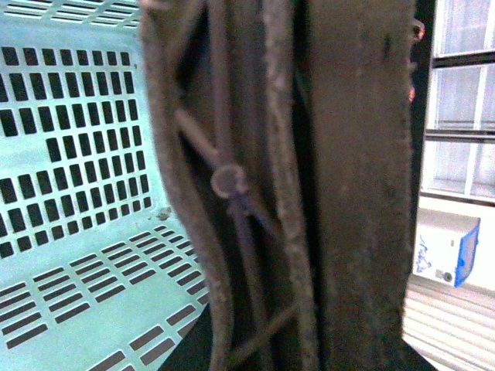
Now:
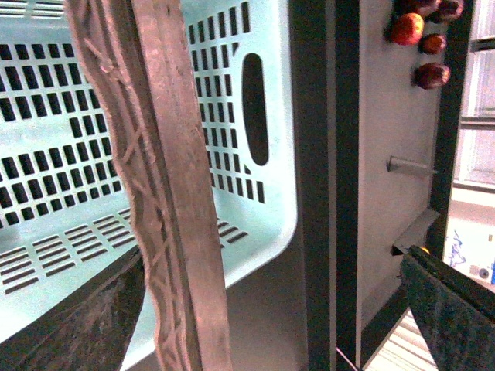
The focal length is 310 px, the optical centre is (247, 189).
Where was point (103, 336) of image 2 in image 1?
on the gripper
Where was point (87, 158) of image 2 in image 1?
[65, 186]
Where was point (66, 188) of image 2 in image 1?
[38, 223]
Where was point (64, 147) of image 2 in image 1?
[38, 173]
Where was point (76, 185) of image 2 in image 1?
[50, 219]
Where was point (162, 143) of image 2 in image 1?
moved
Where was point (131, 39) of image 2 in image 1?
moved
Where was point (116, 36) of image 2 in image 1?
moved
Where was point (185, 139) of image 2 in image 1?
moved
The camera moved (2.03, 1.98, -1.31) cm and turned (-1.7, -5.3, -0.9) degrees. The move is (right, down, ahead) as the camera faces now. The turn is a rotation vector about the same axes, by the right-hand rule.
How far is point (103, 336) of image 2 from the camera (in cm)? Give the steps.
Match in image 1: it moves with the camera, so can't triangulate
Depth by eye ≈ 7.3 cm
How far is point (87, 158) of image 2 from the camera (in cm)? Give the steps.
Match in image 1: (65, 186)
Lens distortion: small
With the camera's turn undone = (65, 186) rotated by (1.7, 5.3, 0.9) degrees = (102, 175)
Disparity in y = 175 − 158 = 17 px
Pixels from centre = 175 − 189 = -14 px
Depth = (focal length × move down − pixels from centre × move ahead) ÷ disparity = (310 × 1.98 − (-14) × (-1.31)) ÷ 17 = (613.8 − 18.34) ÷ 17 = 595.46 ÷ 17 = 35.0 cm
